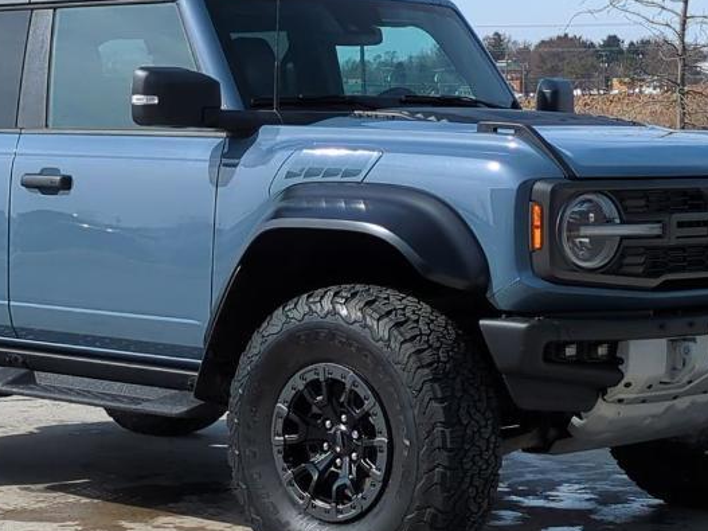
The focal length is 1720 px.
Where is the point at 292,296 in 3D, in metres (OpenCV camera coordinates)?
(-0.22, 0.11, 6.15)

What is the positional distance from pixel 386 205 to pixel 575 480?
8.97ft

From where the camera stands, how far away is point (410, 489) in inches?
211

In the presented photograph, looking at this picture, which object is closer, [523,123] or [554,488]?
[523,123]

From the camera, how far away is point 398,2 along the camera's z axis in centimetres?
718

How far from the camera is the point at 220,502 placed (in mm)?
7170

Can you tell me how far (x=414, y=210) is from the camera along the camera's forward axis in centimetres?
545

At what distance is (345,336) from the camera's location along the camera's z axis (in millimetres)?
5561

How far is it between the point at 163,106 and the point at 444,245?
119cm

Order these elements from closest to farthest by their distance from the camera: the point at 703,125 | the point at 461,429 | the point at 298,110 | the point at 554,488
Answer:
the point at 461,429, the point at 298,110, the point at 554,488, the point at 703,125

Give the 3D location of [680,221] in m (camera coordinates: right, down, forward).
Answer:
(1.04, -0.14, 5.56)

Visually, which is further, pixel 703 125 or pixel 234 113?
pixel 703 125

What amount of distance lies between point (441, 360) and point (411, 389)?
13 centimetres

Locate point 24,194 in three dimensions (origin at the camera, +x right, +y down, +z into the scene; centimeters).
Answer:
(-129, -28, 668)

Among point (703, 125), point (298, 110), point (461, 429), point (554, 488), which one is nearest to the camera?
point (461, 429)

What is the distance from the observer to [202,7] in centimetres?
650

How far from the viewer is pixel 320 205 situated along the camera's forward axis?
564cm

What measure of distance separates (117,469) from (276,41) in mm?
2392

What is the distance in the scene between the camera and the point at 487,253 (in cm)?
537

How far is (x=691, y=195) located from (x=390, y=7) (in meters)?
1.95

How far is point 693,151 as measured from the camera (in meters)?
5.76

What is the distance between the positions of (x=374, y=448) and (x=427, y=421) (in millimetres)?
329

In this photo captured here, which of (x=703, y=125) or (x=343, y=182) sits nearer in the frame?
(x=343, y=182)
